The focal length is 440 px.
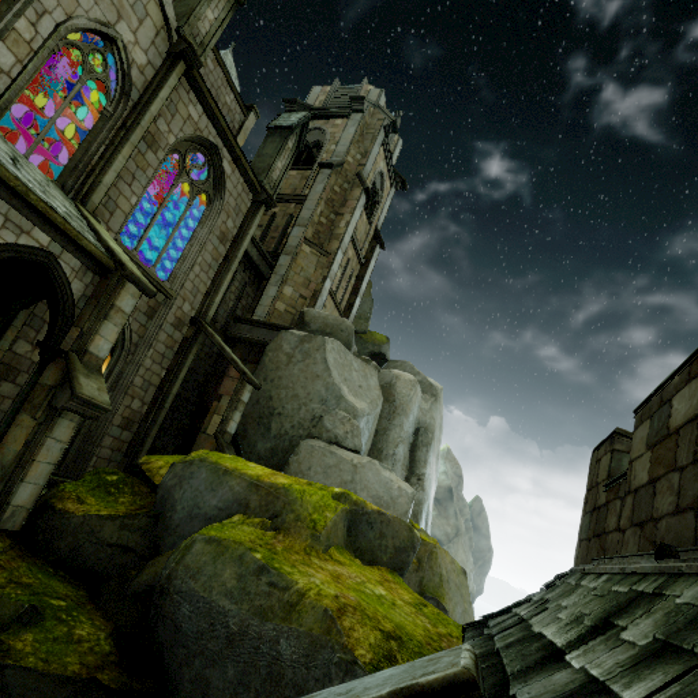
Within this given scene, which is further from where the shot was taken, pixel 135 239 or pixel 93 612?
pixel 135 239

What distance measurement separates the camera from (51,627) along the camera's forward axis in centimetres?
562

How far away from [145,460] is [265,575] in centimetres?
765

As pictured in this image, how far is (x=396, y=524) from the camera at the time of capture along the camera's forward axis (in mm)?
9073

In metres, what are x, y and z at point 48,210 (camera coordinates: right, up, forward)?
(-5.63, 2.58, 7.88)

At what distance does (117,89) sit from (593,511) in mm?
15002

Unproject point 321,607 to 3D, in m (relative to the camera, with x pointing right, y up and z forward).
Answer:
(-0.35, -3.08, 5.08)

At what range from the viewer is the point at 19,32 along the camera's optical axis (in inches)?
375

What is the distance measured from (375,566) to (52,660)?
538 centimetres

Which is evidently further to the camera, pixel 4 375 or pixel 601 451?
pixel 4 375

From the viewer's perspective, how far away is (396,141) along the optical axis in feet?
97.1

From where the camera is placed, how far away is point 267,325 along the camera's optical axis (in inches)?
733

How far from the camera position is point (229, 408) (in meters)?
14.2

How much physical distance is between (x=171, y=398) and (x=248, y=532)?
9654 millimetres

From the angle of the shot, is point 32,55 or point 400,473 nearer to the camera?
point 32,55

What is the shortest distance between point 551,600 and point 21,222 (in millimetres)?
10124

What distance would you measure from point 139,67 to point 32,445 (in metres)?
10.9

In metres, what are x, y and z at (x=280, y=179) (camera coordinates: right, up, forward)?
(-3.16, 7.55, 19.61)

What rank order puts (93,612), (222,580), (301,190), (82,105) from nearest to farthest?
(222,580)
(93,612)
(82,105)
(301,190)

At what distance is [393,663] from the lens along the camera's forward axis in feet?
14.9

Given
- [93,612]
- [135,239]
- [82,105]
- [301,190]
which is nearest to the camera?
[93,612]

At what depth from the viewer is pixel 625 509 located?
16.9ft

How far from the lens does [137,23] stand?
12114 mm
